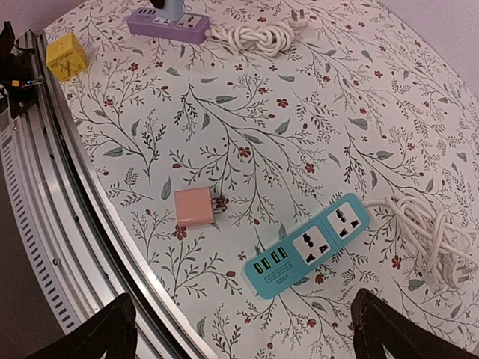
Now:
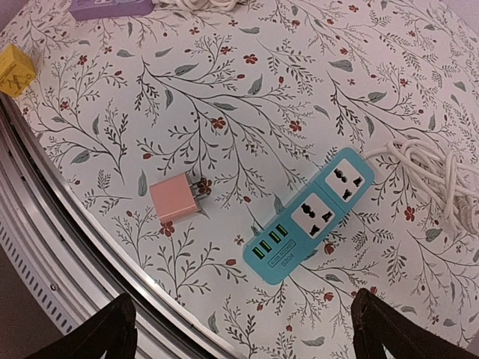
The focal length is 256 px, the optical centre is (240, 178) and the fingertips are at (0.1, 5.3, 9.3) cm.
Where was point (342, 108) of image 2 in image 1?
[352, 160]
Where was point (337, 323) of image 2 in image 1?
[314, 349]
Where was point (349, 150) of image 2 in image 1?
[352, 196]
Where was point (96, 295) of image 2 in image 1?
[96, 279]
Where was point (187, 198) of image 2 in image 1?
[206, 209]
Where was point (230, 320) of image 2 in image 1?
[218, 327]
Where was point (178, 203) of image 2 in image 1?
[196, 212]
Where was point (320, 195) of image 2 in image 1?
[321, 229]
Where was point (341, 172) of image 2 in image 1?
[342, 213]
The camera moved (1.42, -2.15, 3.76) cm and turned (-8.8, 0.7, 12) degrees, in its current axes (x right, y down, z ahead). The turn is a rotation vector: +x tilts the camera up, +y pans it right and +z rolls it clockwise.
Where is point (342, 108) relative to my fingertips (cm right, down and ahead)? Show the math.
Same point in image 1: (352, 160)
Lens distortion: too large to triangulate
Estimated depth ~ 28.8 cm
Right of the camera ~ 12.4 cm
Down from the camera ~ -8.5 cm
Offset = (right, down, depth) - fingertips = (12.4, -8.5, 28.8) - (0.1, 5.3, 9.3) = (12.3, -13.8, 19.5) cm
Between the fingers? no
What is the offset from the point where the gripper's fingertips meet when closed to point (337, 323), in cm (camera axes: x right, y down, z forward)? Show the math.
Same point in image 1: (314, 349)
Lens distortion: too large to triangulate
Estimated depth ~ 25.1 cm
Right of the camera ~ 11.3 cm
Down from the camera ~ 17.0 cm
Offset = (right, down, depth) - fingertips = (11.3, 17.0, 25.1) - (0.1, 5.3, 9.3) = (11.2, 11.7, 15.8) cm
Between the fingers? no
